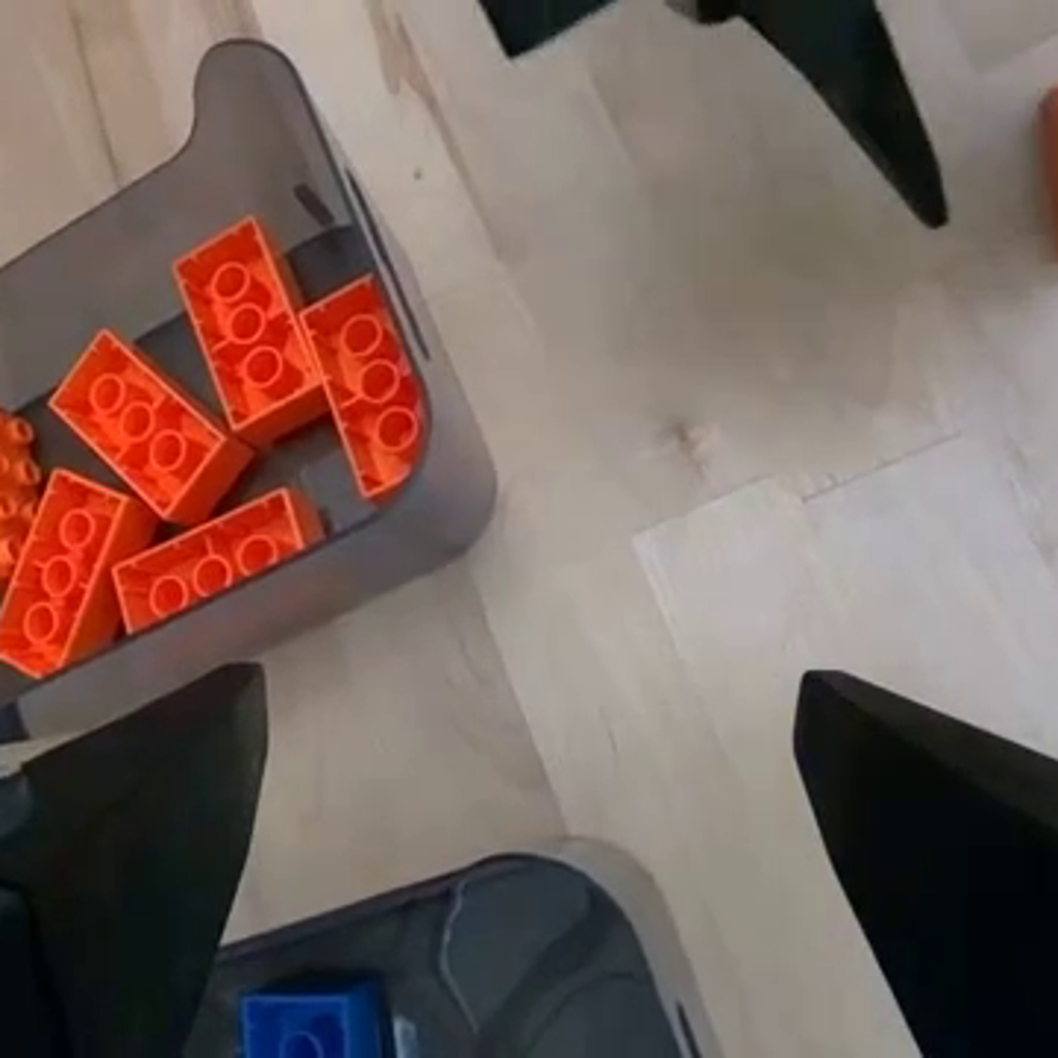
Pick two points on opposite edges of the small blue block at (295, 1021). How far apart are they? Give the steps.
Physical size ≈ 3.6 cm
Edges: (242, 1021), (377, 1021)
Size in the image = 377 − 242 = 135 px
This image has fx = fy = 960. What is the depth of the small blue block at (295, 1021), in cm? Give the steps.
Depth = focal length × physical size ÷ size in the image = 960 × 3.6 ÷ 135 = 25.6 cm
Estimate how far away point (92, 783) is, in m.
0.072
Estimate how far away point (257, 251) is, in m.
0.307
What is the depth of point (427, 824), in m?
0.278
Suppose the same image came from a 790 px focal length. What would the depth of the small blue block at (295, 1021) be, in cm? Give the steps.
Depth = focal length × physical size ÷ size in the image = 790 × 3.6 ÷ 135 = 21.1 cm
